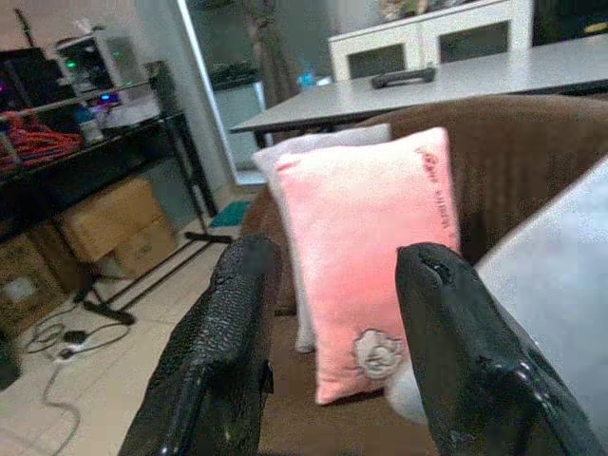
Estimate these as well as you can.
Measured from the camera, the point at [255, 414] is 0.073 meters away.
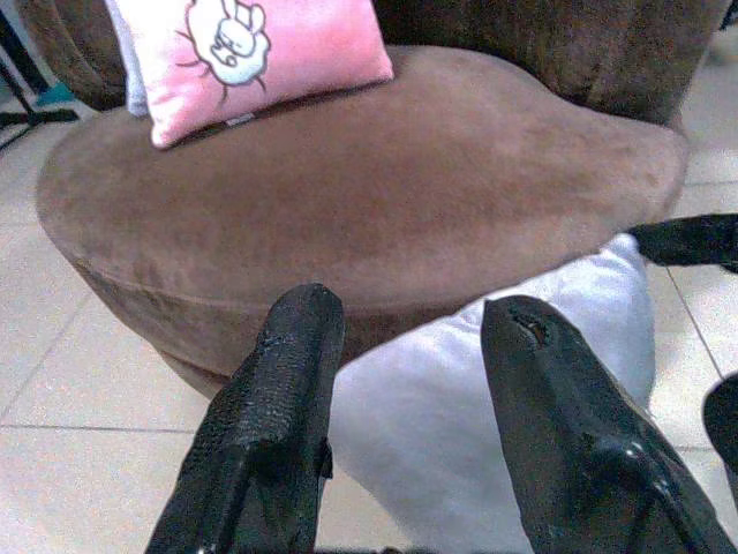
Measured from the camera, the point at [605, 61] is 0.463 meters away.
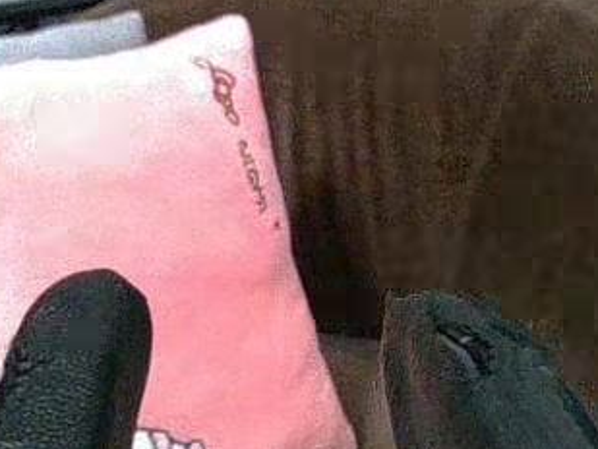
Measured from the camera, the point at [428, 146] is 0.762 meters away.
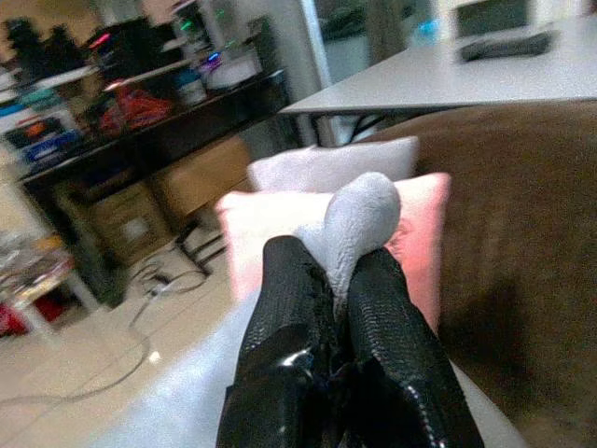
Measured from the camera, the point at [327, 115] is 0.952 meters away.
